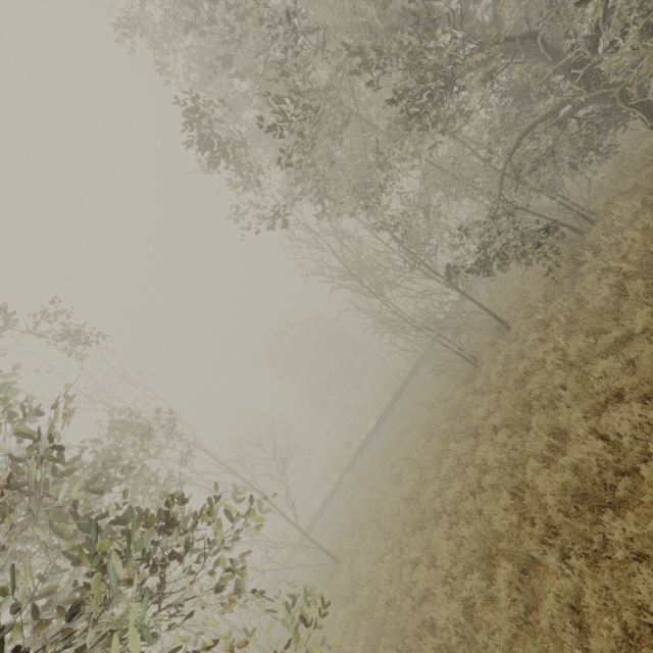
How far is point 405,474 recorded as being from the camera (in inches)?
505

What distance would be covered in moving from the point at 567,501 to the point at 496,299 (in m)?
13.6

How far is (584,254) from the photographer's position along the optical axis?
9625 millimetres

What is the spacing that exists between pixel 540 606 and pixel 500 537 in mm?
1309

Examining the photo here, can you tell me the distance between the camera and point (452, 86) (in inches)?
270

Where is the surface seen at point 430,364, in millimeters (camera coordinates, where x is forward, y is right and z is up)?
(21656, 6869, -2538)

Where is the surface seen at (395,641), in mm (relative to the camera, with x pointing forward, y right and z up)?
(7004, 1477, -6752)

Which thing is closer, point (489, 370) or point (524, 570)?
point (524, 570)

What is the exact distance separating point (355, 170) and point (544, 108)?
674 cm

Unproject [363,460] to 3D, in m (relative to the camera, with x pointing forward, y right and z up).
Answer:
(21.92, 2.50, -9.01)

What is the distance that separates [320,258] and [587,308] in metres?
8.23

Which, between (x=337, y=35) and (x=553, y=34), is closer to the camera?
(x=337, y=35)

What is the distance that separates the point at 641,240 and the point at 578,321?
2.21 metres

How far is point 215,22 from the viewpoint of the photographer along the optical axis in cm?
739

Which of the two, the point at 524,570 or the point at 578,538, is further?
the point at 524,570

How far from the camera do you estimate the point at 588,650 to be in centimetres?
400

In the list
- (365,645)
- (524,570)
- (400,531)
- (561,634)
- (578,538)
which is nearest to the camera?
(561,634)

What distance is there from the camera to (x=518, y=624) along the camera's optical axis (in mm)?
4867

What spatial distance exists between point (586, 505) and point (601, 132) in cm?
1284

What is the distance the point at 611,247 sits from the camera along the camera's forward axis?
8.92m

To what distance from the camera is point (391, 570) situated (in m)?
8.70

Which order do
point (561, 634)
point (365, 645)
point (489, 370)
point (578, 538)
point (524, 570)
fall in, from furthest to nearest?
point (489, 370) → point (365, 645) → point (524, 570) → point (578, 538) → point (561, 634)

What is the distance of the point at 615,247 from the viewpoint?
8.78m
